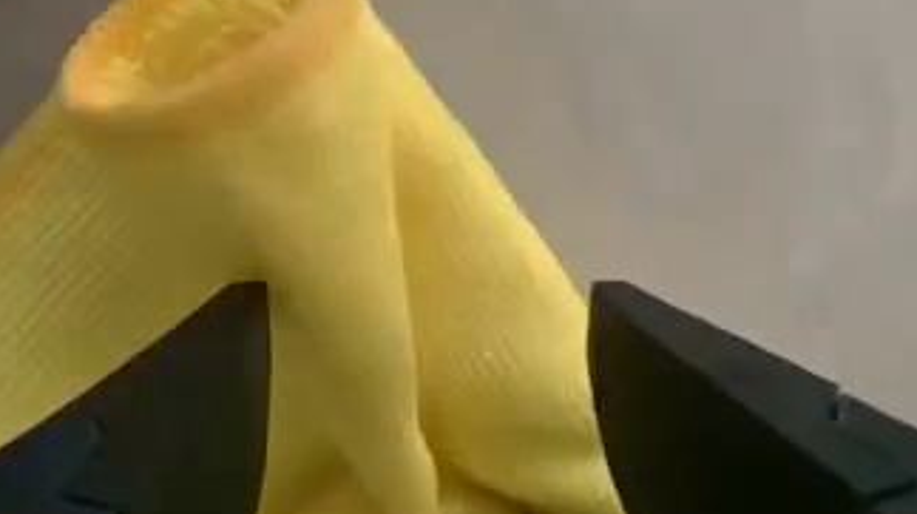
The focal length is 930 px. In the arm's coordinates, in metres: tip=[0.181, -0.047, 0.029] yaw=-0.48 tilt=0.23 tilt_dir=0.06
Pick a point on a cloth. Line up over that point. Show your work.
Cloth: pixel (404, 390)
Where the gripper would land: (421, 293)
Gap right in the picture ≈ -0.002 m
Gap up in the picture ≈ -0.013 m
Picture right, in the arm's axes = (cos(yaw), sin(yaw)) = (cos(-0.48), sin(-0.48)) = (0.887, -0.462)
Picture up, in the arm's axes = (-sin(yaw), cos(yaw)) = (0.462, 0.887)
Move = gap right × picture right + gap up × picture up = -0.002 × (0.887, -0.462) + (-0.013) × (0.462, 0.887) = (-0.008, -0.011) m
Target = tip + move = (0.181, -0.047) + (-0.008, -0.011) = (0.173, -0.058) m
Length of the move = √((-0.008)² + (-0.011)²) = 0.014 m
Already lined up (within 0.02 m)? 0.014 < 0.02, so yes
